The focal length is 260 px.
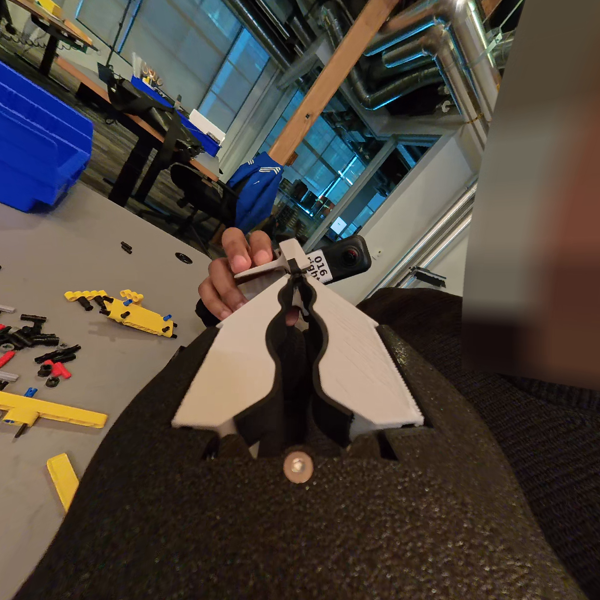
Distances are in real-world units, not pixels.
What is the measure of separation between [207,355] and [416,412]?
0.207ft

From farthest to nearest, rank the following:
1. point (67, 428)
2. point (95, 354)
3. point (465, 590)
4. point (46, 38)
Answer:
point (46, 38), point (95, 354), point (67, 428), point (465, 590)

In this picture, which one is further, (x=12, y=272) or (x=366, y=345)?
(x=12, y=272)

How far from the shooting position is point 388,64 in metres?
2.50

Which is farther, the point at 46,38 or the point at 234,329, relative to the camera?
the point at 46,38

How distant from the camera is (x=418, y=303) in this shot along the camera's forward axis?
0.37m

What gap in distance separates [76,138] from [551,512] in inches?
28.98

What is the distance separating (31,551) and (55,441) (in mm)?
60

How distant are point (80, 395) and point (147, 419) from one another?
20.8 cm

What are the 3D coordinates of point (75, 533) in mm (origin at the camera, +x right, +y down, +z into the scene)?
(-40, 42, 46)

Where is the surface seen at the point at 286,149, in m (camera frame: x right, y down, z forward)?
(-0.125, -1.449, 2.524)

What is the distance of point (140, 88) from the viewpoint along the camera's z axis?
6.133 ft

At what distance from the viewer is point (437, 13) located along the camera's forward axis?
5.770 feet

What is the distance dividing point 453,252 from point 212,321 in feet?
10.37

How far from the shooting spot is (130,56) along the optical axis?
5068 millimetres

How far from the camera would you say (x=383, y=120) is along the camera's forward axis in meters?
3.83

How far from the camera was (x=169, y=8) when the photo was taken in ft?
16.12

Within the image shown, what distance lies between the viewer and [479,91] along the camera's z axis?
2.02m

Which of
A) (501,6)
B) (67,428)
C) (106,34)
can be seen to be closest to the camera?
(67,428)

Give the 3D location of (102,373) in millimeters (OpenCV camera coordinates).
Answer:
(-179, 68, 234)

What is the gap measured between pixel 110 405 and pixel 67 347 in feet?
0.22

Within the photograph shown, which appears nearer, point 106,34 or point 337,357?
point 337,357

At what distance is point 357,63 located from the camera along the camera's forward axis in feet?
10.54
